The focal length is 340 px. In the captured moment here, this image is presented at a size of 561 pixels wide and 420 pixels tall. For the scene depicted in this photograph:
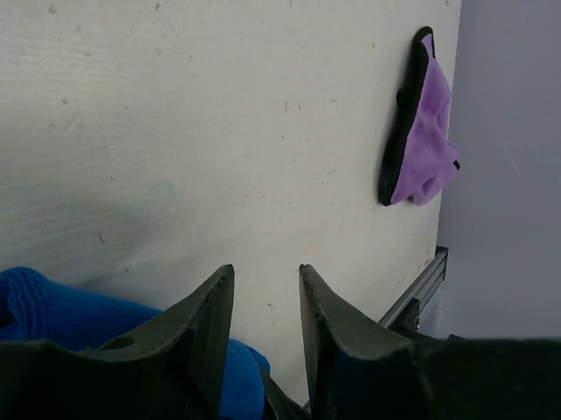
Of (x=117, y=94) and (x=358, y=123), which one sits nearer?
(x=117, y=94)

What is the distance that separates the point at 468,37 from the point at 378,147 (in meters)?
0.383

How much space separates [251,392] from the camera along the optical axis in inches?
6.78

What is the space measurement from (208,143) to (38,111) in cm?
7.9

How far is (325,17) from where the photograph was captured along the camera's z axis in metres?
0.252

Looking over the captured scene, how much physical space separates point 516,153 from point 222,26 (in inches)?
23.30

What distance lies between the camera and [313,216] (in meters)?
0.281

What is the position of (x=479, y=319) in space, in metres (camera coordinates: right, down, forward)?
(0.400, 0.222, 0.701)

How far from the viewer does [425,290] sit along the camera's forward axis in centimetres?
60.7

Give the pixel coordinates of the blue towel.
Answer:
(53, 310)

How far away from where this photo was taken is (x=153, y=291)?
17.1 cm

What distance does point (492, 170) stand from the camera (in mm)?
613

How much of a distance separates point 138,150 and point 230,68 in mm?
72

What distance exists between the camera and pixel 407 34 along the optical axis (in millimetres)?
381

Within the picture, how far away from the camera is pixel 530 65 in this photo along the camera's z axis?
541 millimetres

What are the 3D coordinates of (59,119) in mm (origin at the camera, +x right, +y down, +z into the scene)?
(-85, -35, 127)

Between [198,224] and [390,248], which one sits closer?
[198,224]
